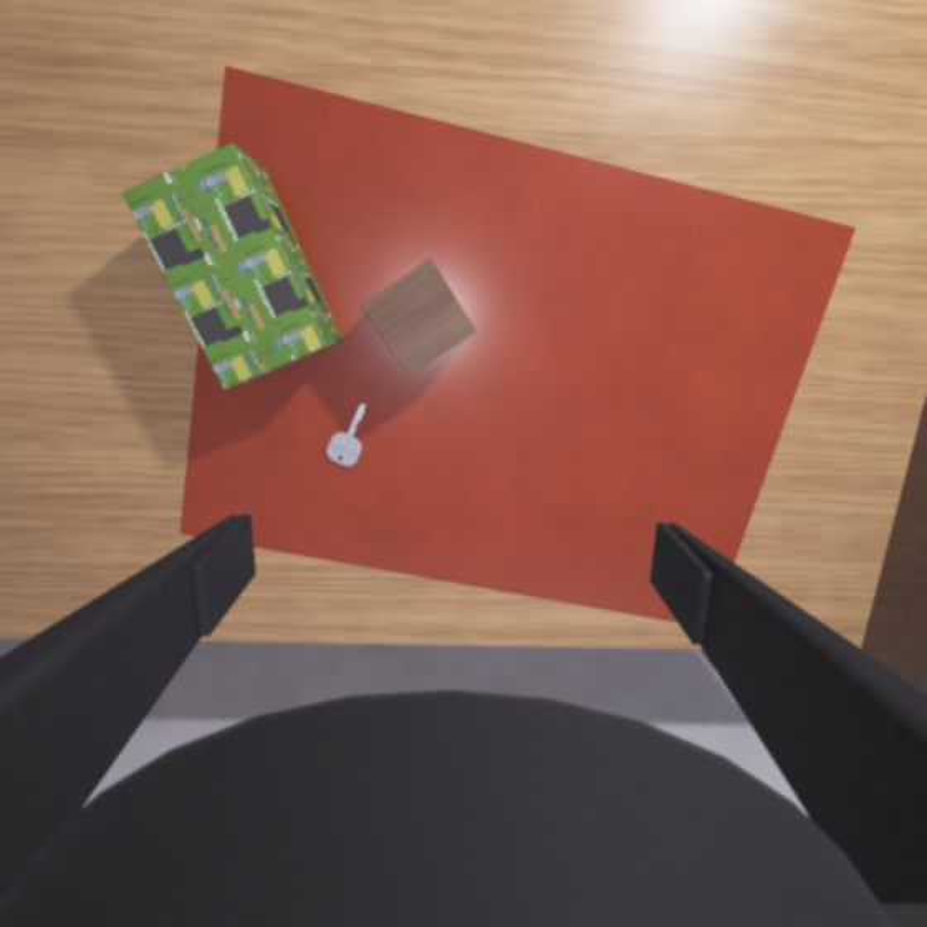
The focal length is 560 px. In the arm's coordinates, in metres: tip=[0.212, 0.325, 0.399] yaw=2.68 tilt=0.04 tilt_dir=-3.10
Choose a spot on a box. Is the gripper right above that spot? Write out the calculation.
Box: at (234, 264)
Where the gripper would land: (443, 380)
Gap right in the picture: about -0.142 m
Gap up in the picture: about 0.084 m
Picture right, in the arm's axes = (cos(yaw), sin(yaw)) = (cos(2.68), sin(2.68)) = (-0.895, 0.445)
Picture up, in the arm's axes = (-sin(yaw), cos(yaw)) = (-0.445, -0.895)
Move = gap right * picture right + gap up * picture up = -0.142 * (-0.895, 0.445) + 0.084 * (-0.445, -0.895) = (0.090, -0.138) m
Target = tip + move = (0.212, 0.325) + (0.090, -0.138) = (0.302, 0.187) m
Distance to move = sqrt(0.090^2 + (-0.138)^2) = 0.165 m
Lined up (within 0.02 m)? 0.165 >= 0.02, so no
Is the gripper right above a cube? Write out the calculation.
Cube: at (419, 317)
Where the gripper would land: (443, 380)
Gap right in the picture: about -0.018 m
Gap up in the picture: about 0.052 m
Picture right, in the arm's axes = (cos(yaw), sin(yaw)) = (cos(2.68), sin(2.68)) = (-0.895, 0.445)
Picture up, in the arm's axes = (-sin(yaw), cos(yaw)) = (-0.445, -0.895)
Move = gap right * picture right + gap up * picture up = -0.018 * (-0.895, 0.445) + 0.052 * (-0.445, -0.895) = (-0.007, -0.055) m
Target = tip + move = (0.212, 0.325) + (-0.007, -0.055) = (0.205, 0.270) m
Distance to move = sqrt((-0.007)^2 + (-0.055)^2) = 0.055 m
Lined up (within 0.02 m)? 0.055 >= 0.02, so no
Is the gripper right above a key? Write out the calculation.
Key: at (346, 442)
Where the gripper would land: (443, 380)
Gap right in the picture: about -0.082 m
Gap up in the picture: about -0.054 m
Picture right, in the arm's axes = (cos(yaw), sin(yaw)) = (cos(2.68), sin(2.68)) = (-0.895, 0.445)
Picture up, in the arm's axes = (-sin(yaw), cos(yaw)) = (-0.445, -0.895)
Move = gap right * picture right + gap up * picture up = -0.082 * (-0.895, 0.445) + (-0.054) * (-0.445, -0.895) = (0.097, 0.012) m
Target = tip + move = (0.212, 0.325) + (0.097, 0.012) = (0.309, 0.337) m
Distance to move = sqrt(0.097^2 + 0.012^2) = 0.098 m
Lined up (within 0.02 m)? 0.098 >= 0.02, so no
